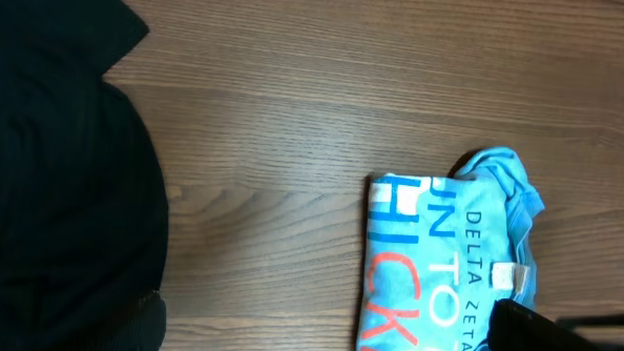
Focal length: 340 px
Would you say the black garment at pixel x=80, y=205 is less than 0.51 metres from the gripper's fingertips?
Yes
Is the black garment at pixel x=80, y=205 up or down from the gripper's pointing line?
It's down in the gripper's frame.
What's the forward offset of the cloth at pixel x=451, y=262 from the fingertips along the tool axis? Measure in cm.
Roughly 19.6 centimetres ahead of the tips.
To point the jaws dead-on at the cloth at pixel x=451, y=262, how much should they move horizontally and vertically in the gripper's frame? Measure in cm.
Go 11.8 centimetres right and 13.5 centimetres down.
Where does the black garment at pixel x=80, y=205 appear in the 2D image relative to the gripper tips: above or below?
The black garment at pixel x=80, y=205 appears above the gripper tips in the 2D image.
